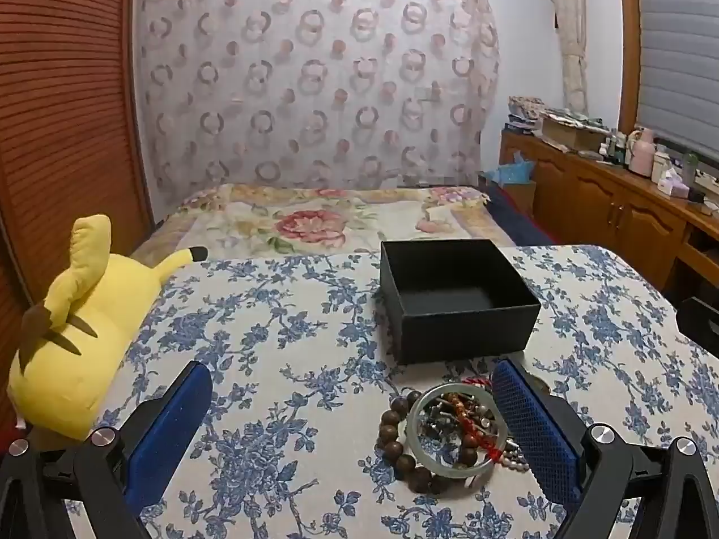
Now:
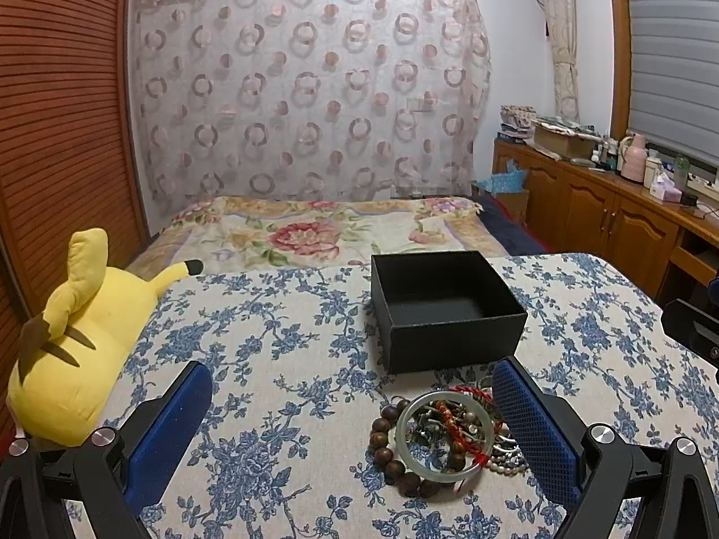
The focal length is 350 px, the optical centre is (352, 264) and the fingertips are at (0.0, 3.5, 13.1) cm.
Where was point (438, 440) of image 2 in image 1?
[450, 433]
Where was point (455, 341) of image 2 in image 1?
[467, 331]
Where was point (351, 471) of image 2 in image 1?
[359, 465]
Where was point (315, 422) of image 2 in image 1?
[322, 413]
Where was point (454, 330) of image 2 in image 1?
[466, 320]
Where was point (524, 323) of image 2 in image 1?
[537, 314]
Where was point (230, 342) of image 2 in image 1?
[235, 330]
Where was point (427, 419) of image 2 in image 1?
[438, 412]
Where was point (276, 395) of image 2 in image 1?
[282, 385]
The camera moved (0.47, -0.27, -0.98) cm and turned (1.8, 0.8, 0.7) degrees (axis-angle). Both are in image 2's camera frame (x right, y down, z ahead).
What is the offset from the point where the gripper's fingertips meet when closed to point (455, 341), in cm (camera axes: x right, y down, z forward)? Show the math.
In image 1: (467, 331)
Lens distortion: small
With the camera's turn undone = (467, 331) rotated by (-1.8, -0.8, -0.7) degrees = (463, 341)
Parallax in x = 463 - 455 = 8 px, too small to triangulate
Depth ~ 28.8 cm
Right of the camera ~ 8.9 cm
Down from the camera ~ 6.7 cm
From the fingertips = (right, down, depth) - fingertips = (8.9, 6.7, 28.8) - (0.0, 3.5, 13.1) = (8.9, 3.2, 15.7) cm
If I closed now, would that point be between the fingertips? no
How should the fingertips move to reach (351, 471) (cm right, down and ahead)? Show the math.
In image 1: (359, 465)
Lens distortion: too large to triangulate
Depth ~ 21.8 cm
Right of the camera ~ -0.1 cm
Down from the camera ~ 14.8 cm
From the fingertips = (right, down, depth) - fingertips = (-0.1, 14.8, 21.8) - (0.0, 3.5, 13.1) = (-0.1, 11.3, 8.7) cm
If I closed now, would that point be between the fingertips? no
